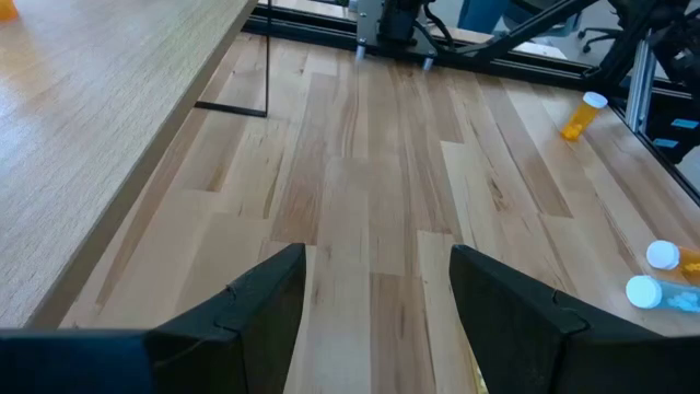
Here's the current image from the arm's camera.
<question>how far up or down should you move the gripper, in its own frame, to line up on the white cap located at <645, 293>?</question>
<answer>down: 4.7 in</answer>
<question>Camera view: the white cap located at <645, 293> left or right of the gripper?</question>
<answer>right</answer>
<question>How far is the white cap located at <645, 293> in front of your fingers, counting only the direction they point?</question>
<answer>6.0 in</answer>
